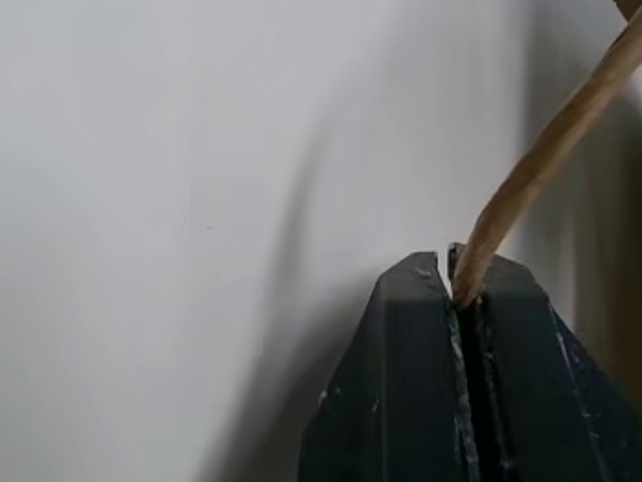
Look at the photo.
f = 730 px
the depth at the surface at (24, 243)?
Roughly 7.7 cm from the viewpoint.
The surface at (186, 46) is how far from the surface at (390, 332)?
The distance is about 4.8 cm.
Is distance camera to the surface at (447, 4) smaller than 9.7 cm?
nope
